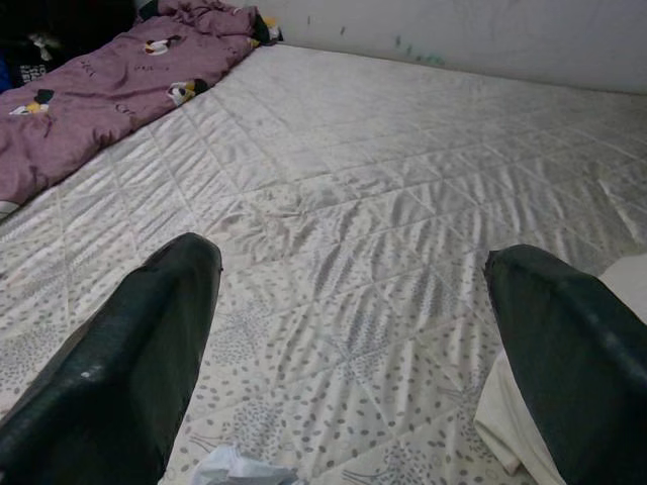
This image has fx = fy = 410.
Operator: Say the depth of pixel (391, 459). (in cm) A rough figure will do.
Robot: 41cm
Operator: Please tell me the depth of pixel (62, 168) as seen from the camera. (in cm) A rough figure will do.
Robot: 77cm
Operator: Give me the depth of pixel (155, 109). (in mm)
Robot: 969mm
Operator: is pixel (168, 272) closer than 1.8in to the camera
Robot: No
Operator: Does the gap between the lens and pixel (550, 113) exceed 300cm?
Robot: No
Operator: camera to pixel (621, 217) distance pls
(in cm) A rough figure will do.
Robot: 74cm
